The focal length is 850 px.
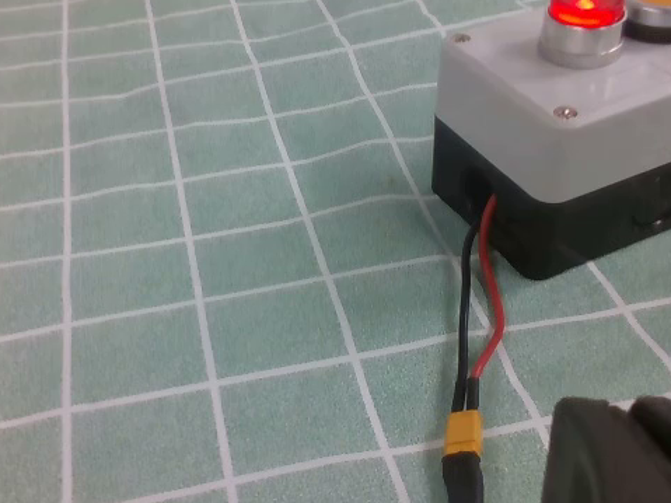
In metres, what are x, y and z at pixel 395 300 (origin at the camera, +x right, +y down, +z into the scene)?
(0.022, 0.018, 0.305)

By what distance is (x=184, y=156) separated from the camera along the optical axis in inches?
14.85

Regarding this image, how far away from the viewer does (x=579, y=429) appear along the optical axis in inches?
4.18

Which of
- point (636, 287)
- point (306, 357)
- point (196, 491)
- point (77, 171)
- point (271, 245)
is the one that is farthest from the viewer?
point (77, 171)

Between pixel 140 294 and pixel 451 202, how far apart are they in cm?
12.7

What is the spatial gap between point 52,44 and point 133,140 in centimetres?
11.3

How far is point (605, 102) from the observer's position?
27.9 centimetres

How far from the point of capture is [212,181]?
0.36 m

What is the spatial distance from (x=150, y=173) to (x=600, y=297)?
19.2 centimetres

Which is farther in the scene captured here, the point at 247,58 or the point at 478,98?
the point at 247,58

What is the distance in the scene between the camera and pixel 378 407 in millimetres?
269

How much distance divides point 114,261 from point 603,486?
0.858 feet

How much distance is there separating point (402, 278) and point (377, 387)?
0.170 ft

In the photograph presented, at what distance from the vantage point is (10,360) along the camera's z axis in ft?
0.95

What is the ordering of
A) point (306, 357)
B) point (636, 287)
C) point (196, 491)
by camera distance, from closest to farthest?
1. point (196, 491)
2. point (306, 357)
3. point (636, 287)

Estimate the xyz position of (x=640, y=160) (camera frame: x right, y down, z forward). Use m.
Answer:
(0.102, -0.030, 0.295)

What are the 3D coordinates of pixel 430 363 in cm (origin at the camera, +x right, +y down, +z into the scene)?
(3.1, 3.7, 28.2)

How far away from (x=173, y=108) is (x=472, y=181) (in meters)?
0.16

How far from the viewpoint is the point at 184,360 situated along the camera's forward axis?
28.7 cm

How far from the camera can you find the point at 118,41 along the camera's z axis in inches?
18.00

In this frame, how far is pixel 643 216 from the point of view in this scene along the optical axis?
316 mm

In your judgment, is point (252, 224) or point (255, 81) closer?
point (252, 224)

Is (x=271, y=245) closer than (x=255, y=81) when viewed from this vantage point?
Yes
